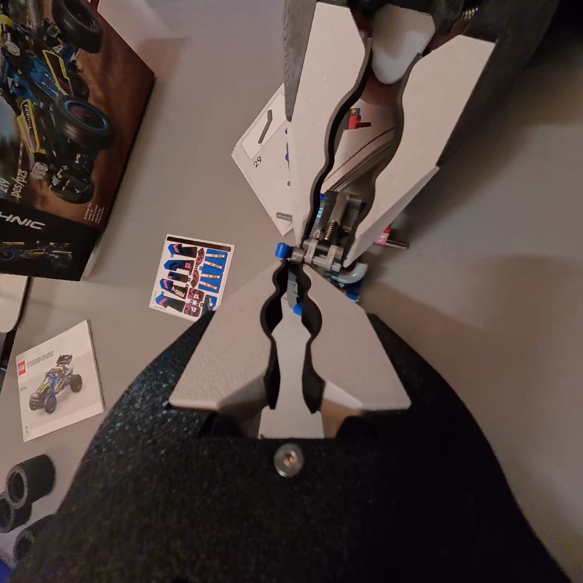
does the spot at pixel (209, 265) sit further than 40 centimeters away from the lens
No
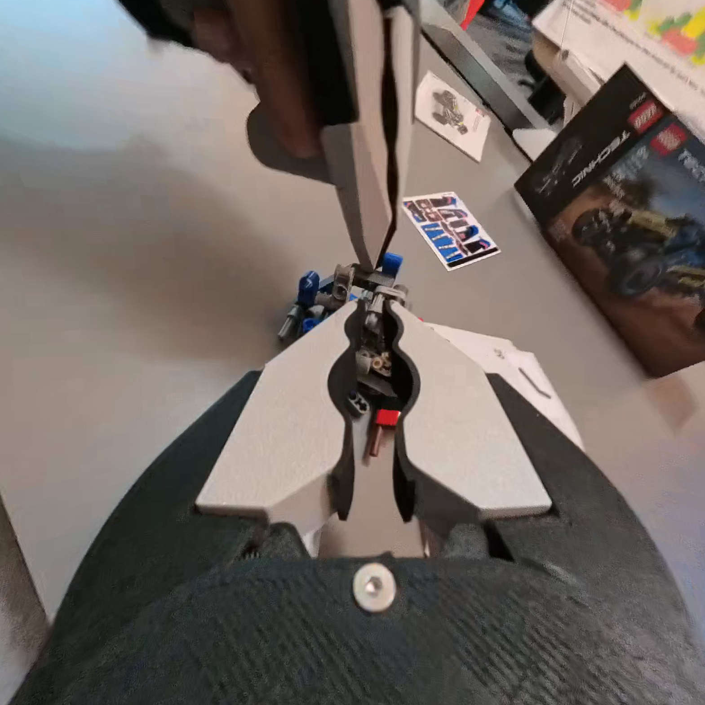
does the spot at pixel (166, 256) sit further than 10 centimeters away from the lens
Yes
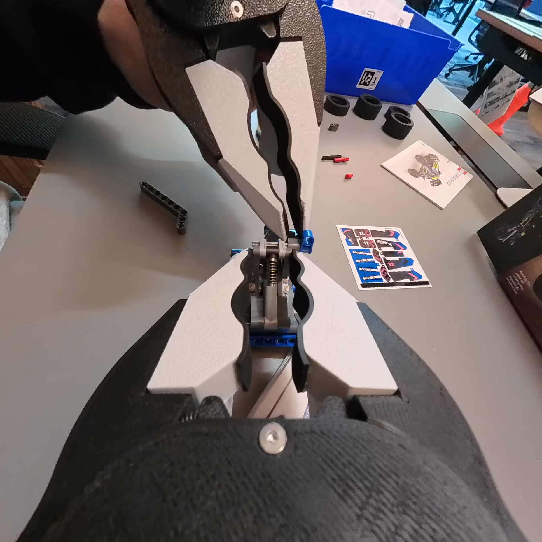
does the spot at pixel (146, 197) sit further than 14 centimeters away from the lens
Yes
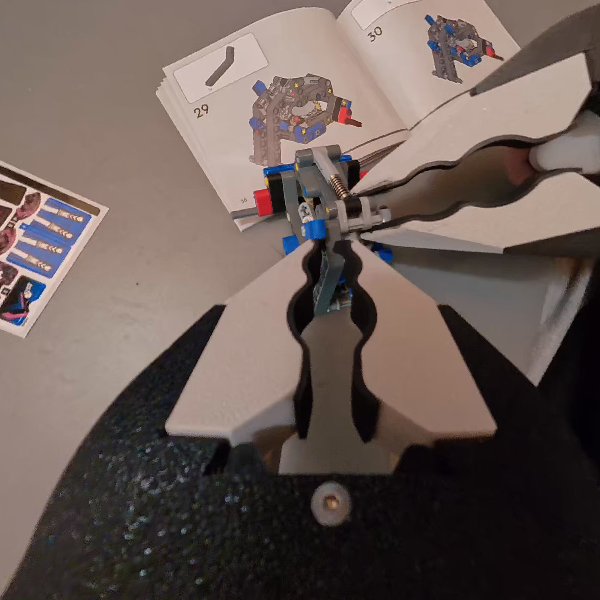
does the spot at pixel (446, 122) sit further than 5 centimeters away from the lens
Yes
